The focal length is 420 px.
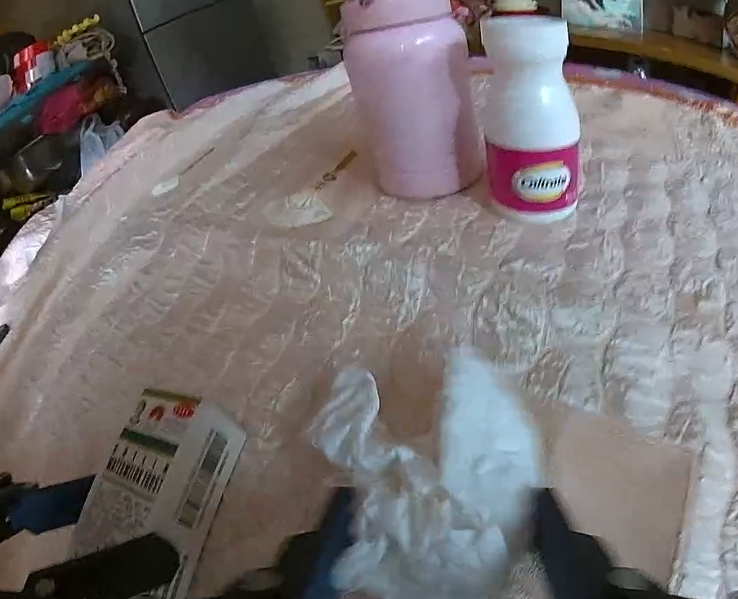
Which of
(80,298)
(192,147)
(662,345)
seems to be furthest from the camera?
(192,147)

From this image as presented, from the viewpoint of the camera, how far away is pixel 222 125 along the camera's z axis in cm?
57.3

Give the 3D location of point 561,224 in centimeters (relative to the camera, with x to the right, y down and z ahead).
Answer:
(9.9, -4.4, 20.6)

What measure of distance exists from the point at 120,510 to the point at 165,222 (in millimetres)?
302

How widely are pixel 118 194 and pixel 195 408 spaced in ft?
1.407

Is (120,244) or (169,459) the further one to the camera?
(120,244)

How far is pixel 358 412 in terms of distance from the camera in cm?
12.8

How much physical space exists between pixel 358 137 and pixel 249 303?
0.208 metres

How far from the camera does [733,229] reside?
17.5cm

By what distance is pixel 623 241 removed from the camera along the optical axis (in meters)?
0.186

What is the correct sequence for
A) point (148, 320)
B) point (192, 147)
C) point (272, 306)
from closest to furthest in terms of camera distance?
point (272, 306), point (148, 320), point (192, 147)

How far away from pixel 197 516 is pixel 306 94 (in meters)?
0.529

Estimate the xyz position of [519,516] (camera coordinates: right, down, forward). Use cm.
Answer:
(3.6, 5.1, 8.6)

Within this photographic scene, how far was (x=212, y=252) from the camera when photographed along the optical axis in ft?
0.926

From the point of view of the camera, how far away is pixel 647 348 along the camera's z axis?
0.456 ft

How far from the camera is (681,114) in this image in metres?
0.302

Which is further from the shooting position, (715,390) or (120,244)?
(120,244)

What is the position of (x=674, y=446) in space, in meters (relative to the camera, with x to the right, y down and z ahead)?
(0.103, 0.046, 0.108)

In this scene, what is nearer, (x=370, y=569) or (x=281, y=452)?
(x=370, y=569)

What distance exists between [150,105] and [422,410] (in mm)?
1689

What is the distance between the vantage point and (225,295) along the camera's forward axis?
0.239 meters

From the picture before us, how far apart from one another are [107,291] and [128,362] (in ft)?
0.395

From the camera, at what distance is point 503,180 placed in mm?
203
